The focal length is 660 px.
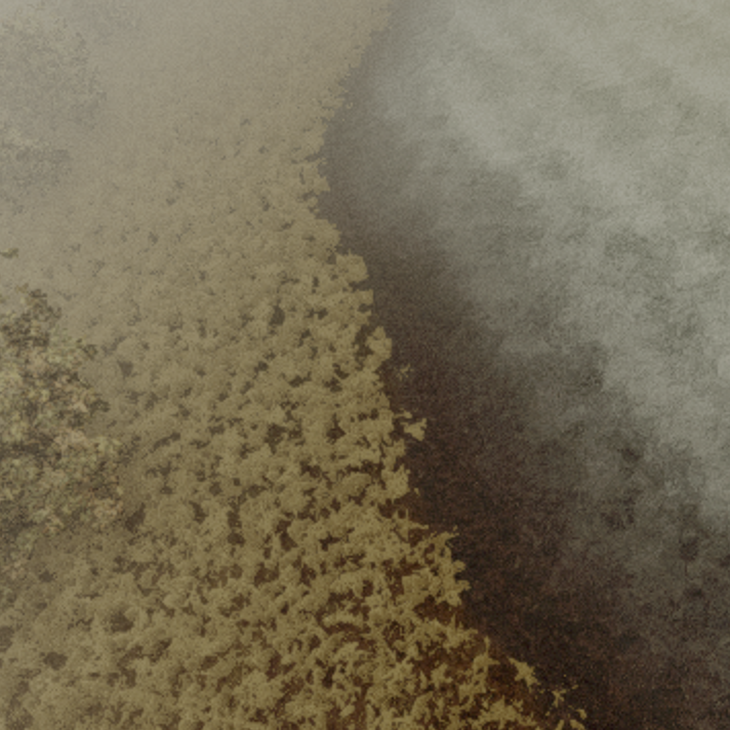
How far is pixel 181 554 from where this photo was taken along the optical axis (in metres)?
13.9

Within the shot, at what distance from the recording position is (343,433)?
14285 mm

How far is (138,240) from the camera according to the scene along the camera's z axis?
20.2 meters

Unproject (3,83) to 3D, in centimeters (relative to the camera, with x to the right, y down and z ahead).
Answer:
(-1289, -1031, 2444)

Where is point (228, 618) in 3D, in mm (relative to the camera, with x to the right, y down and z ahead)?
(-2236, 4254, 12712)

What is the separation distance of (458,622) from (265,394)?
6440 millimetres

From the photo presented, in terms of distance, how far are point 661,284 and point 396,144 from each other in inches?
389

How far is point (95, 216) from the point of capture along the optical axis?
21.9m

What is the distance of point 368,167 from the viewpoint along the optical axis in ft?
65.1

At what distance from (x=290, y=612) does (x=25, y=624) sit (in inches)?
202

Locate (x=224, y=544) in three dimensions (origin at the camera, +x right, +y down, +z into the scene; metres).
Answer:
(-2.51, 3.23, 13.54)

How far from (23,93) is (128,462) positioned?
16.8 m

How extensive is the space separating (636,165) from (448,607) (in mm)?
12287

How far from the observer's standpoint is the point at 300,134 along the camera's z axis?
21.7 m

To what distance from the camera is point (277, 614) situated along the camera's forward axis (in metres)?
12.3

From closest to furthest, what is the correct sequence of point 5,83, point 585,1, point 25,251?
point 25,251 → point 585,1 → point 5,83

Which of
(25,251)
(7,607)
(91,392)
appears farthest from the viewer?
(25,251)

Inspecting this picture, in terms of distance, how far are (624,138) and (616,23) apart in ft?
23.9

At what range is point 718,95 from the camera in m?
17.5

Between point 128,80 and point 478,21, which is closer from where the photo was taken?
point 478,21

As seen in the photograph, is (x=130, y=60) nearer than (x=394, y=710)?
No

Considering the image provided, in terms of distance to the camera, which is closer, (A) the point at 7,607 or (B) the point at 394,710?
(B) the point at 394,710

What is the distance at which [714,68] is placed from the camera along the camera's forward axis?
18336 mm
